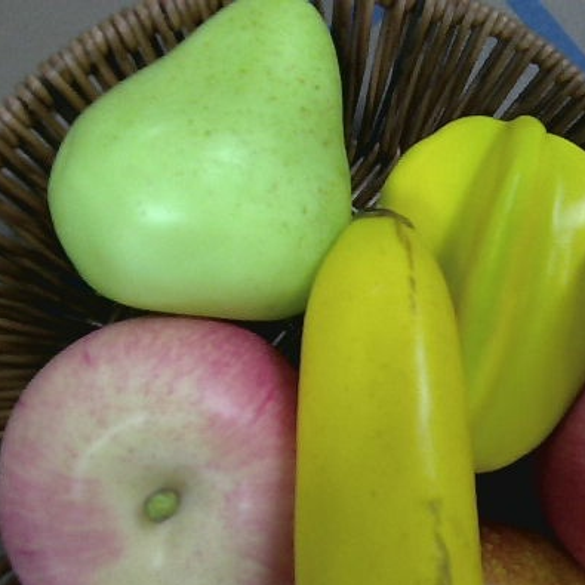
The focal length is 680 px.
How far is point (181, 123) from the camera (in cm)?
15.1
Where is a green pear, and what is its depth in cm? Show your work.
Location: (202, 181)
Opposite edges: (55, 159), (347, 159)
Span in pixels = 347 − 55 = 292 px
True span ≈ 6.9 cm
Depth = focal length × true span / span in pixels = 680 × 6.9 / 292 = 16.1 cm
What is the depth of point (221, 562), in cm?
15.2
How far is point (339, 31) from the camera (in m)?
0.203
